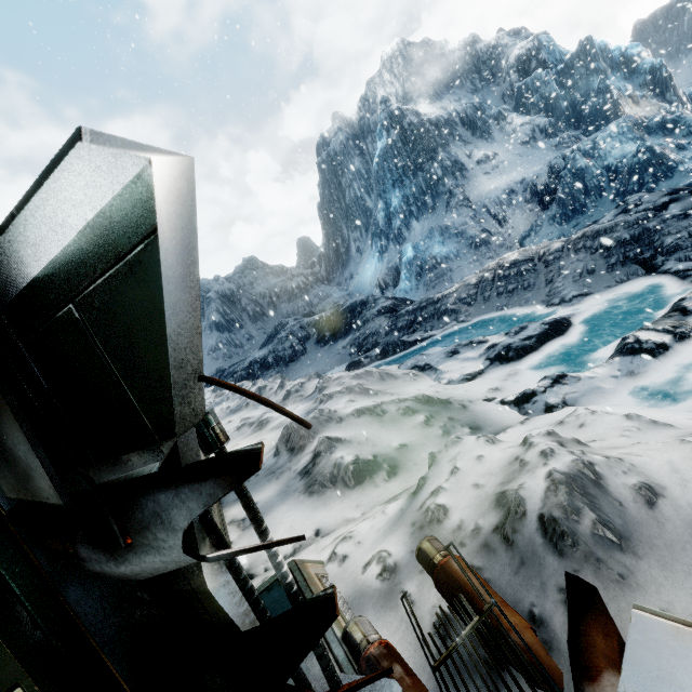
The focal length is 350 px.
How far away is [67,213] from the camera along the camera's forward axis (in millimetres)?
813

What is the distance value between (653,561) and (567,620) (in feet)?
2.39

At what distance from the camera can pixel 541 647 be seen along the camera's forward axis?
6.39ft

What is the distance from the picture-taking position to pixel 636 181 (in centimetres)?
1945

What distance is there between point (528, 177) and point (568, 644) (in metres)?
31.6

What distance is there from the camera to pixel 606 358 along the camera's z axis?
689 cm

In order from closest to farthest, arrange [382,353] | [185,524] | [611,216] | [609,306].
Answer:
[185,524] < [609,306] < [382,353] < [611,216]

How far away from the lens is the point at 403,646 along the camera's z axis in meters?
2.51

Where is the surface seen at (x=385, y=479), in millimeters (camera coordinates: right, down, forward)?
(584, 1976, 5121)

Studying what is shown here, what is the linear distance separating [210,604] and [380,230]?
3940 centimetres

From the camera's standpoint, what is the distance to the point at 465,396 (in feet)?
24.1

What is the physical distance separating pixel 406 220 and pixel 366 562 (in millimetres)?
35628

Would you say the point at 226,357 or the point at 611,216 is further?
the point at 226,357

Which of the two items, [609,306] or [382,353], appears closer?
[609,306]

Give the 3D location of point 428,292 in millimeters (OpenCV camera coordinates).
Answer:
(5980, -3870, 25016)

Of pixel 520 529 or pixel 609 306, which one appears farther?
pixel 609 306

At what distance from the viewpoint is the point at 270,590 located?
10.8 feet

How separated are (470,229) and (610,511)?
26.1 m

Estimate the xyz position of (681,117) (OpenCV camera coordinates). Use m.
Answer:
(20.29, -13.82, 20.91)

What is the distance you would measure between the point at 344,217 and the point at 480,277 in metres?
36.1

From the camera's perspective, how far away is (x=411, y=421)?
6.36 meters

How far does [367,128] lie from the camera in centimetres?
4741

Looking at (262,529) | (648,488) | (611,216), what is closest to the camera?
(262,529)
